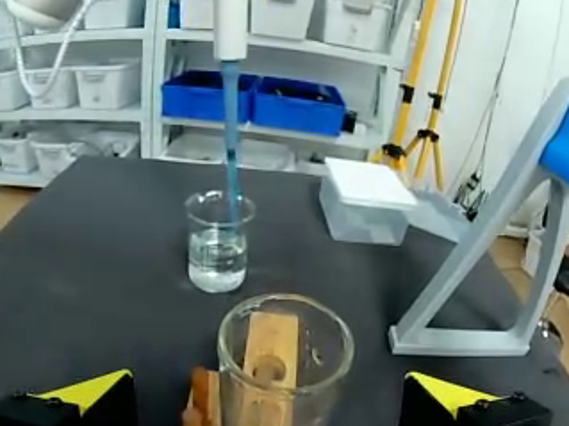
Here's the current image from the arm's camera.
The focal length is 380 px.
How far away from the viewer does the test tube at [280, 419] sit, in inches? 2.6
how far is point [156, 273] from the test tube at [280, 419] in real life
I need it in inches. 13.3
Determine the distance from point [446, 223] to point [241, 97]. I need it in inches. 51.4
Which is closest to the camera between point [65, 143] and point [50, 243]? point [50, 243]
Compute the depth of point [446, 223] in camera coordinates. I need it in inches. 19.9
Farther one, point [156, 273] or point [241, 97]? point [241, 97]
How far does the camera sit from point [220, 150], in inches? 79.7
